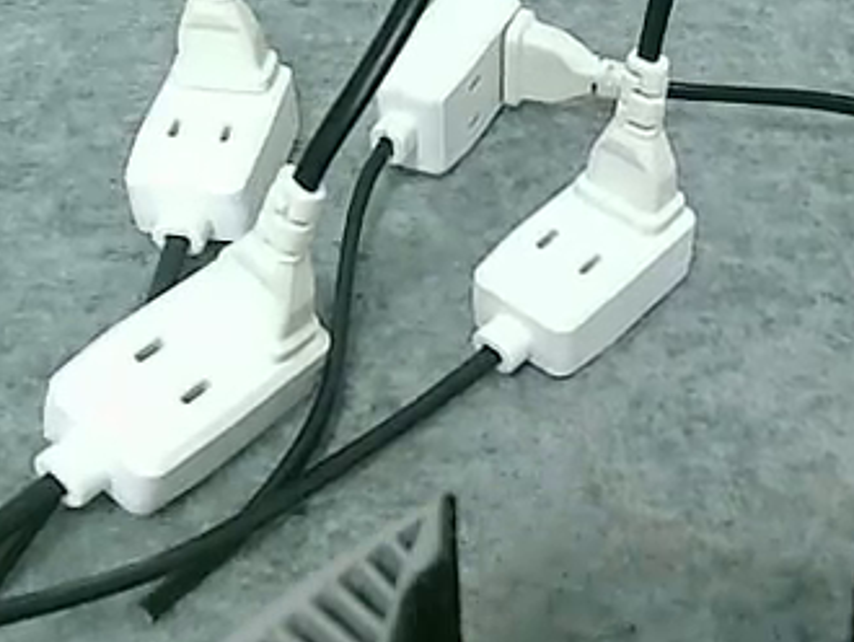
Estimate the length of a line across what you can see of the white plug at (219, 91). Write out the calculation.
Physical size ≈ 2.6 cm
Endpoints: (165, 79), (296, 110)
Size in the image = √((296 − 165)² + (110 − 79)²) = 135 px
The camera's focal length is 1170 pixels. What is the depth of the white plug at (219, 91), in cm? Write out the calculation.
Distance = focal length × physical size ÷ size in the image = 1170 × 2.6 ÷ 135 = 22.5 cm
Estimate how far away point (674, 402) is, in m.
0.210
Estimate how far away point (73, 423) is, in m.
0.186
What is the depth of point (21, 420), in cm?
19.6
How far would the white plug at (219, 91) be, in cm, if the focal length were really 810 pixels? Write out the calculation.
Distance = focal length × physical size ÷ size in the image = 810 × 2.6 ÷ 135 = 15.6 cm
